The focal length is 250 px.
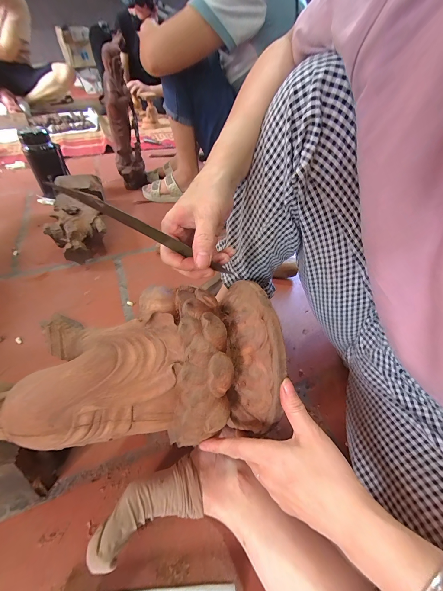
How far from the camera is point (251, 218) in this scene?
1.137ft

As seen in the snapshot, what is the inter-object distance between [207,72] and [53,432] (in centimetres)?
84.5

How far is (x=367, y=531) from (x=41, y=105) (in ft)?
7.400

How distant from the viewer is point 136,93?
5.003 ft

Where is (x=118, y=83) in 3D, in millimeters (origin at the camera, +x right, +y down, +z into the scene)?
(-312, -641, 762)

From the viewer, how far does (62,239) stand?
64.2cm

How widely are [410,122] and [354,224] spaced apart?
0.400 feet

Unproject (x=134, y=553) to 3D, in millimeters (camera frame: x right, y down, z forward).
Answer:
(-107, 319, 312)

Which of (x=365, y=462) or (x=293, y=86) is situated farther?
(x=365, y=462)

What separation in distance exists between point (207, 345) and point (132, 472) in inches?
10.19

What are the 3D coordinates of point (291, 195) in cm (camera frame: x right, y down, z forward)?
(8.0, -11.5, 29.0)

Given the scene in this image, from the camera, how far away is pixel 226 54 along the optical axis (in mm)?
644

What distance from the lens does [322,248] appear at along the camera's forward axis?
0.330 metres

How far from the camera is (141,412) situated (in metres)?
0.268

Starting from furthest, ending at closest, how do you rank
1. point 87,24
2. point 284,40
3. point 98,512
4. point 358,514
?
point 87,24 > point 98,512 > point 284,40 > point 358,514

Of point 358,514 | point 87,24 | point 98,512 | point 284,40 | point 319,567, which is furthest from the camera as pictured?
point 87,24

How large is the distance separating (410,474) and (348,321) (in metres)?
0.186

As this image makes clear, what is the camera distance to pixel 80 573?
0.991 feet

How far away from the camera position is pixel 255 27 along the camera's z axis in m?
0.605

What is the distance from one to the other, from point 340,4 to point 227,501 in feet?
1.649

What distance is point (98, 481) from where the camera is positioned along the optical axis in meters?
0.362

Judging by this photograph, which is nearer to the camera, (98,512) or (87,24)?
(98,512)

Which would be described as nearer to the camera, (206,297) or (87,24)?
(206,297)
